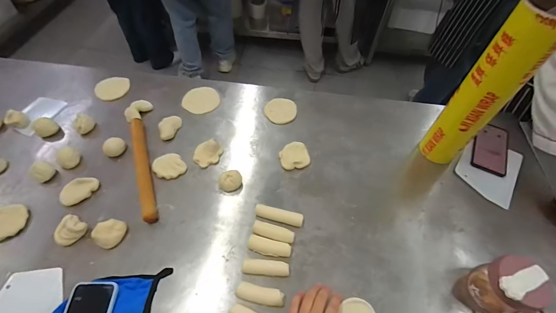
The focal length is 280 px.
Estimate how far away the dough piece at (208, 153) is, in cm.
68.0
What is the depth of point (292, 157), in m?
0.67
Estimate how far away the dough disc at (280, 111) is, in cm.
77.8
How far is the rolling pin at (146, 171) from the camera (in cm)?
64.9
